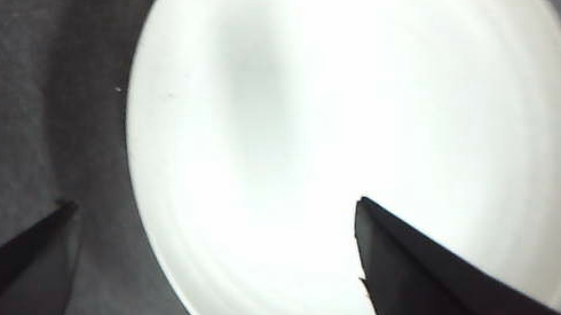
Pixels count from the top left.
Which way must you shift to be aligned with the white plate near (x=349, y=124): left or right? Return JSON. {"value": "right"}
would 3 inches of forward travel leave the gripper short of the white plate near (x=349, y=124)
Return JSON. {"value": true}
